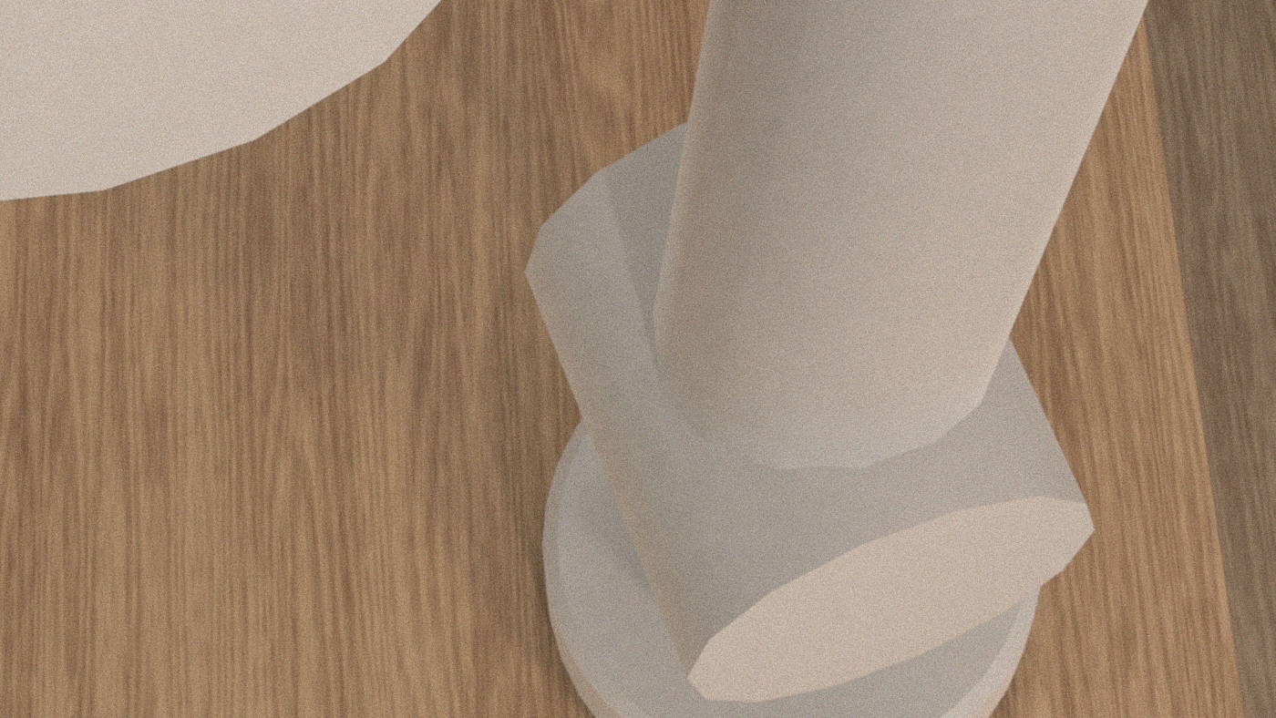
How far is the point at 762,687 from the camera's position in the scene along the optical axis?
29.54 inches

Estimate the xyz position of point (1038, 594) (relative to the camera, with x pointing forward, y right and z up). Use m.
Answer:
(0.831, 0.103, -0.061)

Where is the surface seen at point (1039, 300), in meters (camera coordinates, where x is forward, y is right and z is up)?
(0.897, 0.112, 0.016)

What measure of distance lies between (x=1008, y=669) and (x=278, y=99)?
1.380 feet

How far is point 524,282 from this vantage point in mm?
902

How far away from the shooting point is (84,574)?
870mm

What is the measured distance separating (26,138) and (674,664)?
416mm

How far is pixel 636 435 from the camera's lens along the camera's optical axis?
0.72 meters

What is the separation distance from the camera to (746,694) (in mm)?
751

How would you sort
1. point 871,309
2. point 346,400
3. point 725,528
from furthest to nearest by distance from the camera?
point 346,400, point 725,528, point 871,309

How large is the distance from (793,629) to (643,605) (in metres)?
0.11

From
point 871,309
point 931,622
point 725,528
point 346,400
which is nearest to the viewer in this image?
point 871,309

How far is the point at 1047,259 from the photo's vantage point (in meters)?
0.90

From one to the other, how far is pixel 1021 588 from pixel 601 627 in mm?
122

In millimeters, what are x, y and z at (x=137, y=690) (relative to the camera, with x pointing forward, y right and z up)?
(857, -133, -88)

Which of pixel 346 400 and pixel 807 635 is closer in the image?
pixel 807 635

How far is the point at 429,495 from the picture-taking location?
0.88 metres

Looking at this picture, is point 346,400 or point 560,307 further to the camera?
point 346,400

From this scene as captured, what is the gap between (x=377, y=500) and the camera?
2.877 feet

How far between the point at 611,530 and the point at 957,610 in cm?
11.7

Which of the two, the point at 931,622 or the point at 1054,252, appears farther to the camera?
the point at 1054,252

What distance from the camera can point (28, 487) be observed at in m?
0.88

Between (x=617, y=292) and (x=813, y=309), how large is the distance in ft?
0.35
